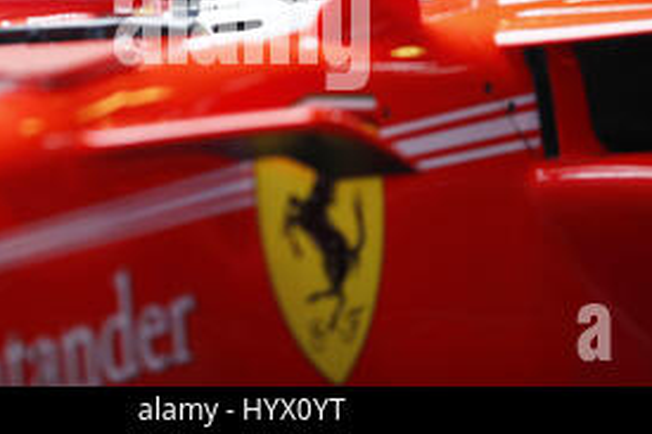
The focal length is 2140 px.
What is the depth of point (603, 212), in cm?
163.3
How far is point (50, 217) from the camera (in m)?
1.327
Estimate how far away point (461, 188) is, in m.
1.596
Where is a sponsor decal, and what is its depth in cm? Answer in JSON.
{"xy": [58, 352], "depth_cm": 136.4}
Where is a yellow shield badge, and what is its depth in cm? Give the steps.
Position in the image: (323, 257)
Edge pixels: (302, 164), (344, 380)
Span in pixels = √((344 - 302)² + (380 - 164)²) = 220 px
Real span ≈ 15.2 cm
Depth = focal length × real span / span in pixels = 2140 × 15.2 / 220 = 147.9 cm
